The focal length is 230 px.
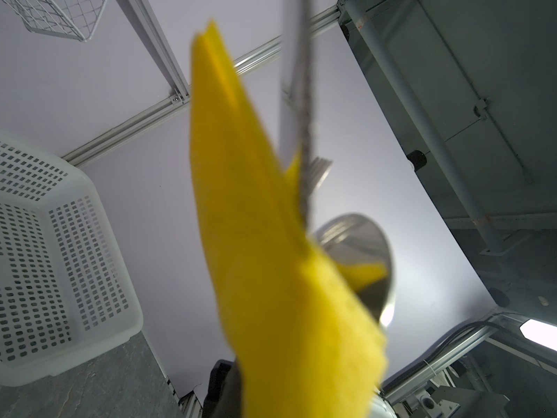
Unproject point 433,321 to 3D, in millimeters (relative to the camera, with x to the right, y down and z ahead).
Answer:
(469, 321, 763)

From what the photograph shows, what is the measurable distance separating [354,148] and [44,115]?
82.0cm

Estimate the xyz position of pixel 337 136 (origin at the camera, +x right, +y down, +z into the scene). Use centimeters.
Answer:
(18.4, -21.7, 76.3)

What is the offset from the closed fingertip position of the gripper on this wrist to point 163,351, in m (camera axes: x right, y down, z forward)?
(-0.328, 0.337, 0.567)

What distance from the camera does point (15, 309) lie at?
12.77 inches

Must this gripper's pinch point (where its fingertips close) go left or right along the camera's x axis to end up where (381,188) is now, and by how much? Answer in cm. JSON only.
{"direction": "right", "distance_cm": 33.0}

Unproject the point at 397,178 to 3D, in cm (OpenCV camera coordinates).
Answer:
(37.4, -9.3, 77.9)

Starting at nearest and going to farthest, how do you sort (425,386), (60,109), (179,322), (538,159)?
(60,109), (179,322), (425,386), (538,159)

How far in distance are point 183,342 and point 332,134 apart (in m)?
0.74

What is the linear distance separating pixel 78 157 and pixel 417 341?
1137mm

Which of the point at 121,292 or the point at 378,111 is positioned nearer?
the point at 121,292

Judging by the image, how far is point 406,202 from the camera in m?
0.78

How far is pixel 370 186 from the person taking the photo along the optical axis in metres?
0.77

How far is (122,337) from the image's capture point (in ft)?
1.19

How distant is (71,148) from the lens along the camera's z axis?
62.1 cm

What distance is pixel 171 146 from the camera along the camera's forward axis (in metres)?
0.70

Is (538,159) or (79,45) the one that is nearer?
(79,45)

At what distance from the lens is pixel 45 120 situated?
1.630ft

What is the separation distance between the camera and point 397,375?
2.427 ft

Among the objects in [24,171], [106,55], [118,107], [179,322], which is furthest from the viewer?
[179,322]

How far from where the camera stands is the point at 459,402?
676mm

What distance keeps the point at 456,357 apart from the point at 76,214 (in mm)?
1055

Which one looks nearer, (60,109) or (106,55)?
(106,55)

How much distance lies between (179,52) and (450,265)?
961mm

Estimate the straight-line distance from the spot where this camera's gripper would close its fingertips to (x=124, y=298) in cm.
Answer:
46.6

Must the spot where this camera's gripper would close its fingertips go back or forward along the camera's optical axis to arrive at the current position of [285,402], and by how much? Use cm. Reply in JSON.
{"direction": "back", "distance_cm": 3.3}
